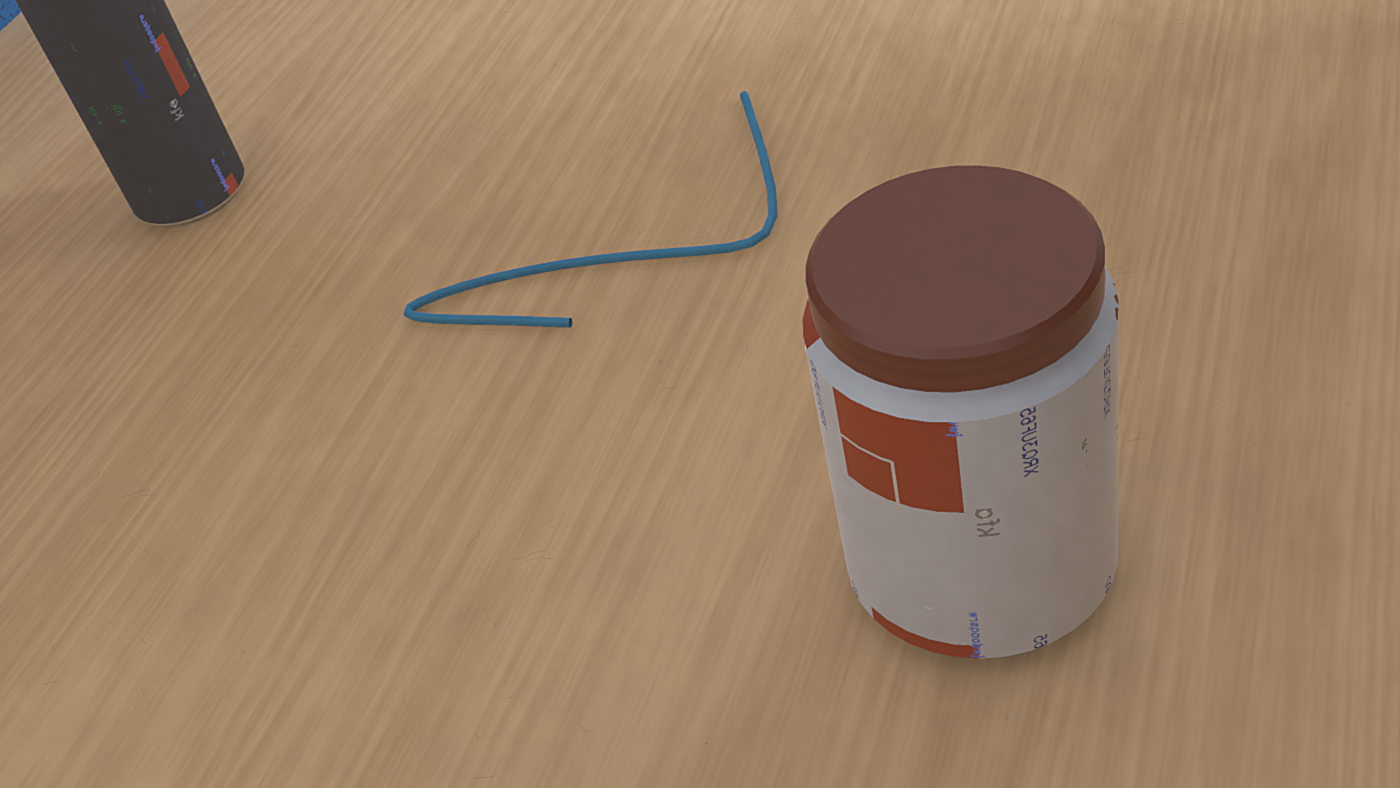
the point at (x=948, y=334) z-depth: 0.37 m
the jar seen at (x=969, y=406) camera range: 0.37 m
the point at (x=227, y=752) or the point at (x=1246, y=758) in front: the point at (x=1246, y=758)
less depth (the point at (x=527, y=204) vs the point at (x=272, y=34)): the point at (x=527, y=204)
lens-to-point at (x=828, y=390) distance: 0.40 m
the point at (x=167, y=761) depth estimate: 0.48 m
